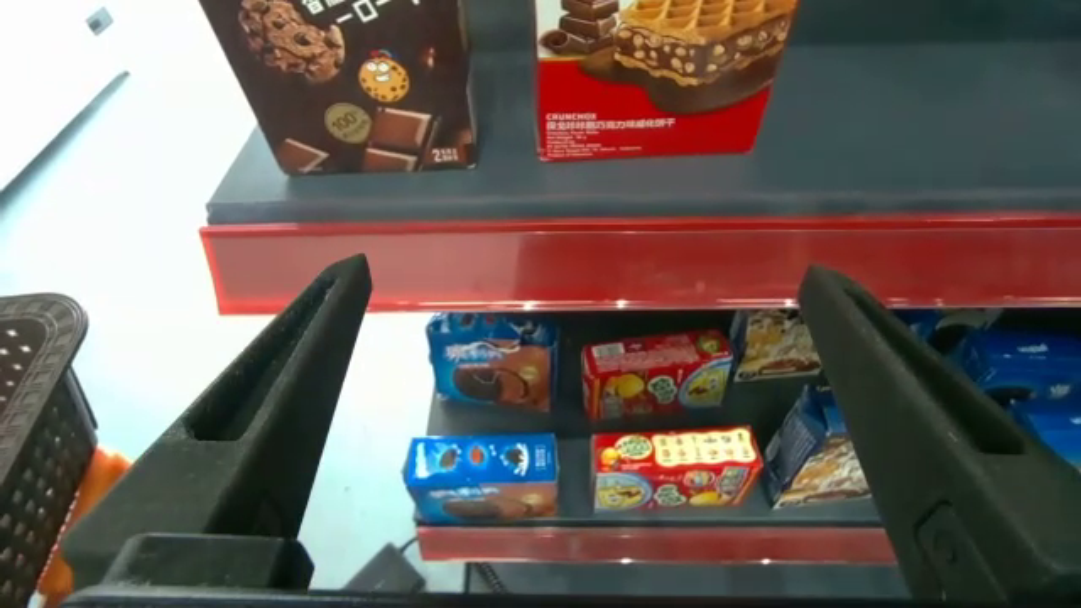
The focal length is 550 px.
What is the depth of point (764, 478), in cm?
53.1
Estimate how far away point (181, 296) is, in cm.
155.9
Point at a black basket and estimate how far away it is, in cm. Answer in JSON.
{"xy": [41, 421], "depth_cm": 24.5}
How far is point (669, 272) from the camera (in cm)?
23.3
